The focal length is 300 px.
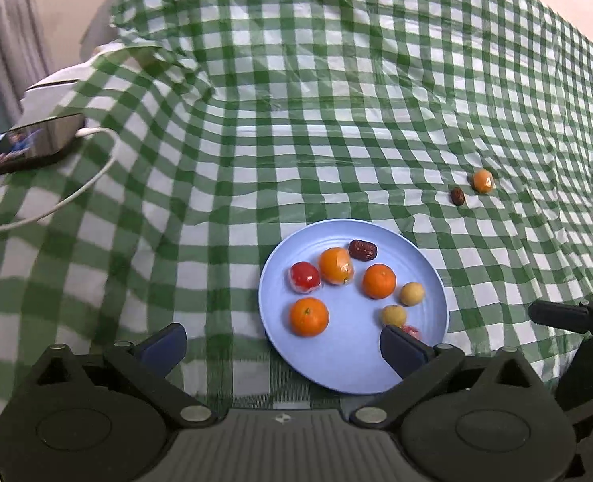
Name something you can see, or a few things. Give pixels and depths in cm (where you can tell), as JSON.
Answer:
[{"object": "phone", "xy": [25, 145]}, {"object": "green checked cloth", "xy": [214, 179], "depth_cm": 40.3}, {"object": "blue plate", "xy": [334, 372], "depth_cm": 25.4}, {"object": "white cable", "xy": [74, 195]}]

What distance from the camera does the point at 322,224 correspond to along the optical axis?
34.4 centimetres

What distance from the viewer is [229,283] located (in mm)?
304

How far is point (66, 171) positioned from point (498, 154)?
74.2cm

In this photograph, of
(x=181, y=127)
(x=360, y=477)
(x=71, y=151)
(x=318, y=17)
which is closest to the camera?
(x=360, y=477)

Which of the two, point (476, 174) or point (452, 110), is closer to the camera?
point (476, 174)

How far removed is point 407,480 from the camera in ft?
0.122

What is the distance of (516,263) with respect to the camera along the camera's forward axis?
0.353 metres

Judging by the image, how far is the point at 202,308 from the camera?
11.01 inches

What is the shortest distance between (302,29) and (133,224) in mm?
493

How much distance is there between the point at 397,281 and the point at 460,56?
584 millimetres

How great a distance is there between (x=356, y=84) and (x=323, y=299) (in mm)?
454

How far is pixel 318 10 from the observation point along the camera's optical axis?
0.464 metres

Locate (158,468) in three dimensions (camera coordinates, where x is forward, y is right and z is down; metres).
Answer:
(0.038, -0.025, 0.041)

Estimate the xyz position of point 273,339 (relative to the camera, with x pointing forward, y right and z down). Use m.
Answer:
(0.254, -0.020, 0.087)

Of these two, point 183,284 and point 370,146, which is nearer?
point 183,284

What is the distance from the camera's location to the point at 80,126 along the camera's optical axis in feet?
0.714

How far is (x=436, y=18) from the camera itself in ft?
1.548
